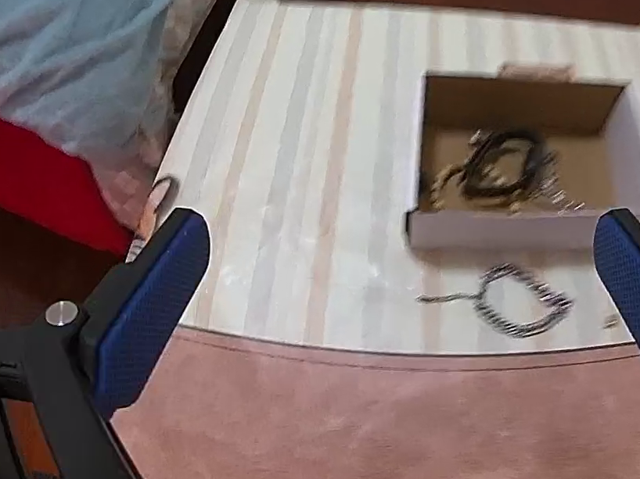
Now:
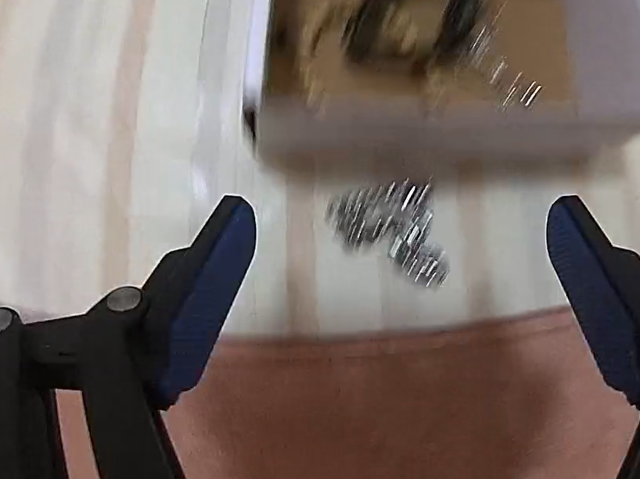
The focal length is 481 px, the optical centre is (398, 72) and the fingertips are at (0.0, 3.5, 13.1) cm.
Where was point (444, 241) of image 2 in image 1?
[520, 301]
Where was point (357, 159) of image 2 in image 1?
[468, 252]
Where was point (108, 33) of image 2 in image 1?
[315, 181]
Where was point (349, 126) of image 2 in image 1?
[460, 223]
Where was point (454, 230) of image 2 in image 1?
[528, 295]
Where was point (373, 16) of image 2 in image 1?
[478, 172]
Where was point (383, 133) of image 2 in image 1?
[481, 229]
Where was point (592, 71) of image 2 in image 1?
[620, 193]
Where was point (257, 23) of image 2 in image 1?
[411, 175]
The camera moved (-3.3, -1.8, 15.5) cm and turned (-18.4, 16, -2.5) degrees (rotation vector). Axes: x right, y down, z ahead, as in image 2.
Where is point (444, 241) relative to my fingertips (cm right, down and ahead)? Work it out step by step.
Same point in image 1: (520, 301)
Lens distortion: too large to triangulate
Depth by eye ≈ 21.3 cm
Right of the camera ≈ 2.1 cm
Down from the camera ≈ 7.8 cm
Offset = (right, down, depth) − fingertips = (2.1, 7.8, 21.3) − (0.0, 3.5, 13.1) = (2.1, 4.3, 8.2) cm
If I closed now, would that point be between the fingertips? no
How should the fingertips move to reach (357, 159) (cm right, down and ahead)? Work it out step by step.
Same point in image 1: (468, 252)
Lens distortion: too large to triangulate
Depth by eye ≈ 20.3 cm
Right of the camera = (x − centre x) × depth / focal length = (357 − 398) × 20.3 / 481 = -1.7 cm
Down from the camera = (y − centre y) × depth / focal length = (159 − 72) × 20.3 / 481 = 3.7 cm
Offset = (right, down, depth) − fingertips = (-1.7, 3.7, 20.3) − (0.0, 3.5, 13.1) = (-1.7, 0.2, 7.2) cm
If I closed now, would that point be between the fingertips? no
